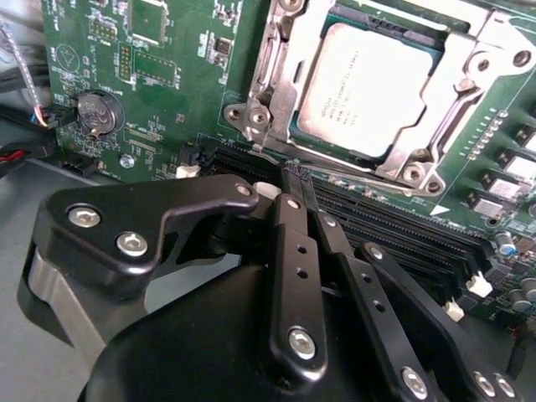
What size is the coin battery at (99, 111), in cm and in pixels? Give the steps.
Actual size ≈ 2.1 cm
Endpoints: (93, 91), (107, 134)
Size in pixels = √((107 - 93)² + (134 - 91)²) = 45 px
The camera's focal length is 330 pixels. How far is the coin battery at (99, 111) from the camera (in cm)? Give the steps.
Distance from the camera = focal length × actual size / size in pixels = 330 × 2.1 / 45 = 15.4 cm
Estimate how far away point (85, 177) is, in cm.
18.6
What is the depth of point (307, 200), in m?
0.131
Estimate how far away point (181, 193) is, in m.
0.096
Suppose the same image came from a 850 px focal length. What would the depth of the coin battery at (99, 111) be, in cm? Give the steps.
Distance from the camera = focal length × actual size / size in pixels = 850 × 2.1 / 45 = 39.7 cm
